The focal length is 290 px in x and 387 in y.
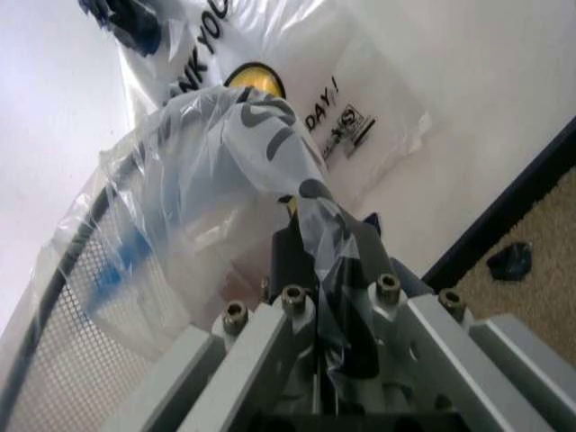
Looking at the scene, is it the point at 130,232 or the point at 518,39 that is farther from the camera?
the point at 518,39

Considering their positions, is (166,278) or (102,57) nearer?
(166,278)

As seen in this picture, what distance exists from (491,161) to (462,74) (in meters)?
0.117

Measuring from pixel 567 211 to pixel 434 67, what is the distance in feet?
0.830

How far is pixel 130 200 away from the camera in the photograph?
0.590 ft

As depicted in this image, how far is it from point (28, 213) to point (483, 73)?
67.7 cm

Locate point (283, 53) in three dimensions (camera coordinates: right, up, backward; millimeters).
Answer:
(-2, 146, -345)

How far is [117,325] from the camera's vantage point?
19.9 centimetres

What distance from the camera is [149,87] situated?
14.45 inches

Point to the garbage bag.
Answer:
[314,211]

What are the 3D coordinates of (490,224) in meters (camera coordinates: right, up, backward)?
(0.324, -0.008, -0.459)

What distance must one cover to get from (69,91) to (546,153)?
0.661 m

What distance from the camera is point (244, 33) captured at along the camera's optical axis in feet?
1.108

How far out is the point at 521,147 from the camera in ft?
1.353

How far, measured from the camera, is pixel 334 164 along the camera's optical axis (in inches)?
16.35

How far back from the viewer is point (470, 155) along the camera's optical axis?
0.417 meters

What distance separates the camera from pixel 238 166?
0.143 m
